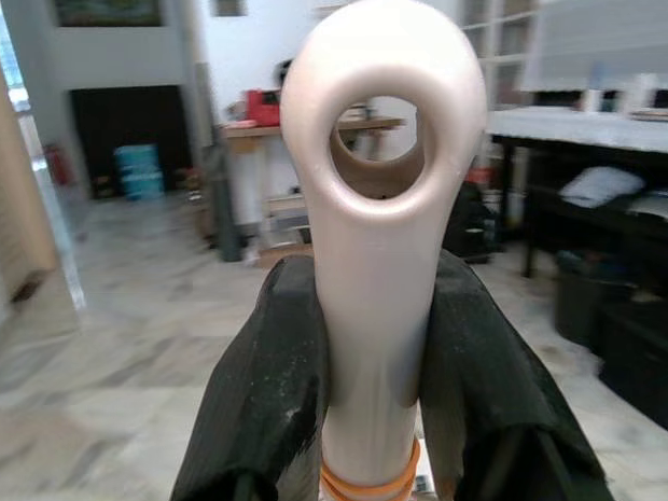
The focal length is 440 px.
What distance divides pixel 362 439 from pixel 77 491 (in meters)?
1.197

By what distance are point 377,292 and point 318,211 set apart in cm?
1.6

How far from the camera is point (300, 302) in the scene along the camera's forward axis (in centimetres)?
7.1

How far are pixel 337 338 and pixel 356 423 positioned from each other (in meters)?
0.021

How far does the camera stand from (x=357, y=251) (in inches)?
2.64

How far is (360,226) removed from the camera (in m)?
0.065

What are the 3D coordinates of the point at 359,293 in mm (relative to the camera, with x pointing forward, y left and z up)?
(69, -4, -7)

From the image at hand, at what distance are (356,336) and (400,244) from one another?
18mm

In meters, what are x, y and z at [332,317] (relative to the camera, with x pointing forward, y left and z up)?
(0.072, 0.000, -0.011)

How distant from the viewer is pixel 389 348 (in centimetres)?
7.5

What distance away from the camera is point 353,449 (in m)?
0.088

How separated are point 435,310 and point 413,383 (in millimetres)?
17

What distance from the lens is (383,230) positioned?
0.213 feet

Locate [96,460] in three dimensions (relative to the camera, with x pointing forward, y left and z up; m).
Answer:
(1.058, 0.575, -0.509)

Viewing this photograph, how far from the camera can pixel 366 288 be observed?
0.068m

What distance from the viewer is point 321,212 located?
0.069 m

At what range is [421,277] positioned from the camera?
70mm
